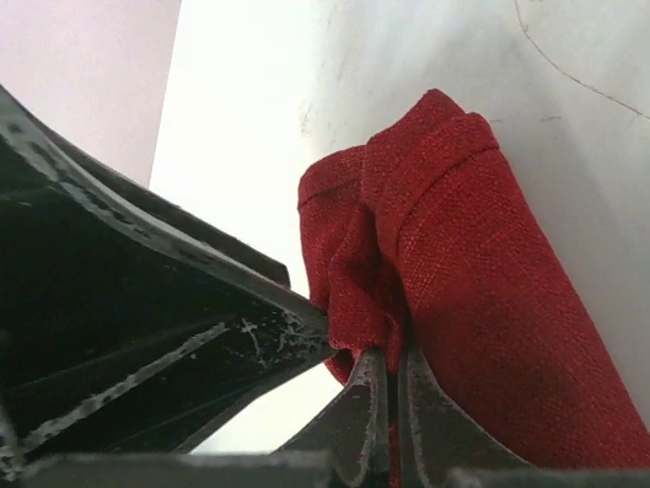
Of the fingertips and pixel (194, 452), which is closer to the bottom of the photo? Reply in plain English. Pixel (194, 452) is closer to the bottom edge than the fingertips.
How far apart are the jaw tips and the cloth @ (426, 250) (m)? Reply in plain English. About 0.039 meters from the cloth.
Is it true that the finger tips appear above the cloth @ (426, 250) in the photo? No.
